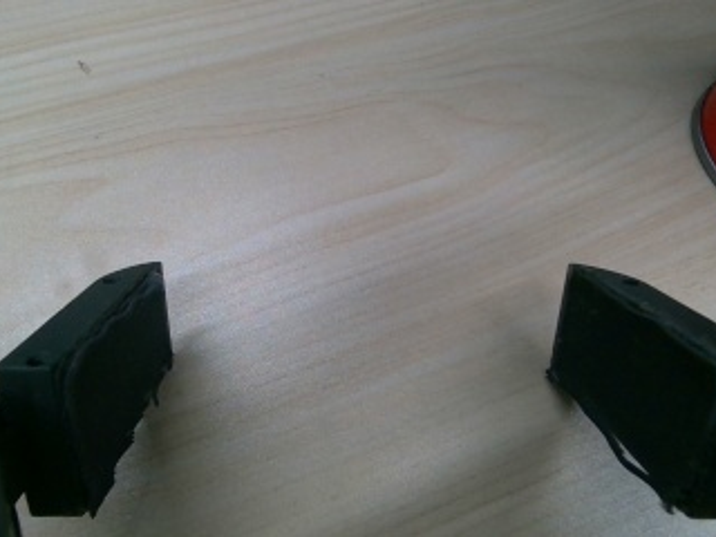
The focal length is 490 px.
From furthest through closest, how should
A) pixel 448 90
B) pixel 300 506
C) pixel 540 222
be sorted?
pixel 448 90 > pixel 540 222 > pixel 300 506

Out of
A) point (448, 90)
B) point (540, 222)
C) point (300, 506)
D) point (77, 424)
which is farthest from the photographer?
point (448, 90)

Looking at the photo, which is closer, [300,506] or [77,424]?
[77,424]

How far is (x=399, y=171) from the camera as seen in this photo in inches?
5.06

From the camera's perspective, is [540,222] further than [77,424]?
Yes

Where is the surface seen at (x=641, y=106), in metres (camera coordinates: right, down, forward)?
(0.081, -0.047, 0.145)

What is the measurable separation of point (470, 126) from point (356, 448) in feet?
0.300

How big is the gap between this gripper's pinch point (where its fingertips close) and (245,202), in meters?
0.039

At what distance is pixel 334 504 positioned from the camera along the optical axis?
0.296ft

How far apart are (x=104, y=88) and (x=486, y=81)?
112 mm

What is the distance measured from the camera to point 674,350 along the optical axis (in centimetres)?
6.8

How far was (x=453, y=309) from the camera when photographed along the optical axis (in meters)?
0.111

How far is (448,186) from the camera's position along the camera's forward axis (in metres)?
0.127

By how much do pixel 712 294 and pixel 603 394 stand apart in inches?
2.22

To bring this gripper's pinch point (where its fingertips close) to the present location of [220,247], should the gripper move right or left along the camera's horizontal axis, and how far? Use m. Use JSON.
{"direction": "left", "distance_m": 0.034}

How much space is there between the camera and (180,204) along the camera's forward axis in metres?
0.119

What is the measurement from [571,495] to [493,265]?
0.164 feet

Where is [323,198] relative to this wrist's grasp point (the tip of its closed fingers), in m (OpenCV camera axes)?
(-0.010, -0.025, 0.009)

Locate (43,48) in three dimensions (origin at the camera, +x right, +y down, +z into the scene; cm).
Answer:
(-9.8, -6.9, 14.3)

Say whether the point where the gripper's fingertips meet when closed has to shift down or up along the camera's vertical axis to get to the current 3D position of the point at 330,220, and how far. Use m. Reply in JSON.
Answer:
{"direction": "up", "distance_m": 0.019}

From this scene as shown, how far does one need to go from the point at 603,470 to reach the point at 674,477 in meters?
0.030

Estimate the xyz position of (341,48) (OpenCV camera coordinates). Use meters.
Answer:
(-0.005, -0.068, 0.150)

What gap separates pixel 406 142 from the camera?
133mm

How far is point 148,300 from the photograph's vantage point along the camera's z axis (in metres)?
0.078

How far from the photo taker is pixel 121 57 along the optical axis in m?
0.143
